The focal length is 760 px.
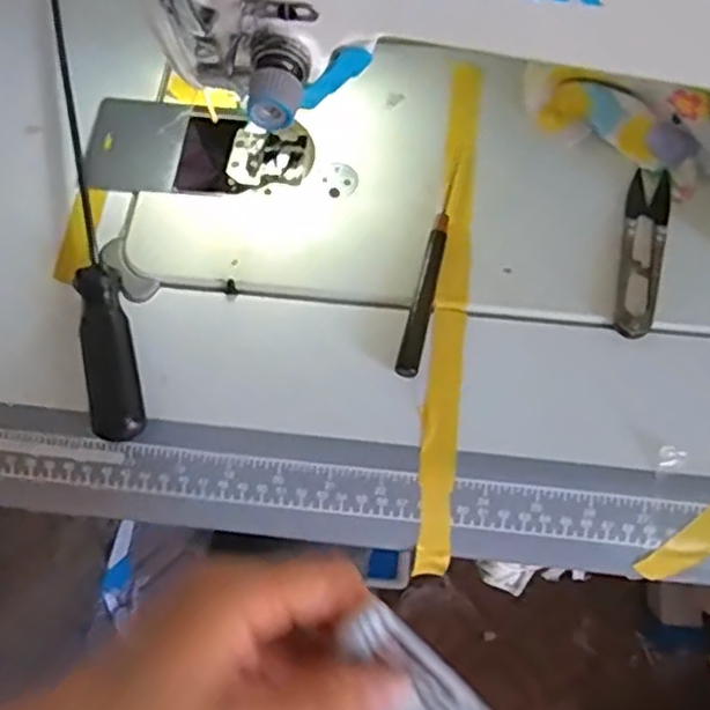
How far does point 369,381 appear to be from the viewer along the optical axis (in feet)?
1.268

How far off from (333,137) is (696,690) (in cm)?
93.3

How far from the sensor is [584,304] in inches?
15.76

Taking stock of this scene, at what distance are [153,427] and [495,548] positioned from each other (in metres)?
0.182

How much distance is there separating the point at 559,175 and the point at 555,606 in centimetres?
78.1

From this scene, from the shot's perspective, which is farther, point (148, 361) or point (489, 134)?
point (489, 134)

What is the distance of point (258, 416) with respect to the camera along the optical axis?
0.385m

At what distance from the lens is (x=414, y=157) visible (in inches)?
17.25

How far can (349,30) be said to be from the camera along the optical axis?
0.996 ft

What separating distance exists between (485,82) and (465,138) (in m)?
0.038

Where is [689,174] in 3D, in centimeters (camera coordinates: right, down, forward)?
(18.8, -10.2, 42.7)

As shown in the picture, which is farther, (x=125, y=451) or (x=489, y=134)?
(x=489, y=134)

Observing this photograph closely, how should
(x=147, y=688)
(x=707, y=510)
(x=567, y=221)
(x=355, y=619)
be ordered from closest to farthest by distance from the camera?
(x=147, y=688), (x=355, y=619), (x=707, y=510), (x=567, y=221)

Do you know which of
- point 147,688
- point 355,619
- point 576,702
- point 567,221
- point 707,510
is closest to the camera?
point 147,688

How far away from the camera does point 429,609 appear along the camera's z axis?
1059 mm

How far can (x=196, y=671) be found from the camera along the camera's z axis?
240 millimetres

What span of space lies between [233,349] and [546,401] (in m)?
0.170

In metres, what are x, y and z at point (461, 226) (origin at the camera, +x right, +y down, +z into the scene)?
(0.059, -0.071, 0.420)

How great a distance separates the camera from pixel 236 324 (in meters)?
0.404

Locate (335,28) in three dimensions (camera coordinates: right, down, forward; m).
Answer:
(-0.008, -0.129, 0.302)

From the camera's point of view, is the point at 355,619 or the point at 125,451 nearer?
the point at 355,619

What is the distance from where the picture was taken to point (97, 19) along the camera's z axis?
48.6 centimetres

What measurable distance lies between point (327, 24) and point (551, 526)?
25.0 centimetres
